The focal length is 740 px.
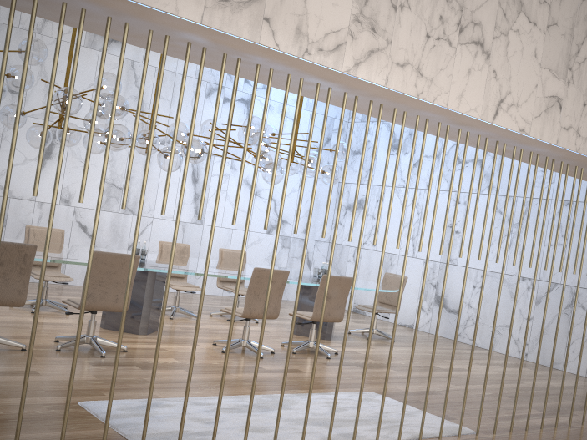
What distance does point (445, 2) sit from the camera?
5057mm

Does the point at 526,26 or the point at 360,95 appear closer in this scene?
the point at 360,95

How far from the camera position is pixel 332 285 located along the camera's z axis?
8.80 metres

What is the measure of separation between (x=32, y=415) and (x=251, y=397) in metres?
1.51

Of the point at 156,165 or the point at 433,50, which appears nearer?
the point at 433,50

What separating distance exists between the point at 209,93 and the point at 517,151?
7.50 m

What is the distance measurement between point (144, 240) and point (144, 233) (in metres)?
0.11

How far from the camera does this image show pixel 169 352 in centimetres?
774

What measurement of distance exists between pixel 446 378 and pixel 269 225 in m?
6.25

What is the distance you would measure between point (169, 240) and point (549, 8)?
852 cm

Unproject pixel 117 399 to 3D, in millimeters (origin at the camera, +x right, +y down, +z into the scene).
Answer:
(-1339, 1366, 5670)

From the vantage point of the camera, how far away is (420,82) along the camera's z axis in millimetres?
4983

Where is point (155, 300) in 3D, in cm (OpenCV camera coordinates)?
(-160, 95, 869)

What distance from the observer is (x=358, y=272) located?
14.4 meters

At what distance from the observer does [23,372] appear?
238 inches

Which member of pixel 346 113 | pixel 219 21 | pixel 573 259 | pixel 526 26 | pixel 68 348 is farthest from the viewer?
pixel 346 113

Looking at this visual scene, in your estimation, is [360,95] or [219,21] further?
[360,95]

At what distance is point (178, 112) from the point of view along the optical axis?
421cm

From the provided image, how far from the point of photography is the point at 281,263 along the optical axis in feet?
47.5

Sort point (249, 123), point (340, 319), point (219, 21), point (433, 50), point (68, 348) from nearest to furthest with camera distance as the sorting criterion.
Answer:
point (219, 21)
point (249, 123)
point (433, 50)
point (68, 348)
point (340, 319)

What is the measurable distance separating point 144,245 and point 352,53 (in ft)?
16.1

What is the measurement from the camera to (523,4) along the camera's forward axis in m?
5.58

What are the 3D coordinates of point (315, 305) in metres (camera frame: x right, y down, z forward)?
(0.26, 1.02, 8.75)
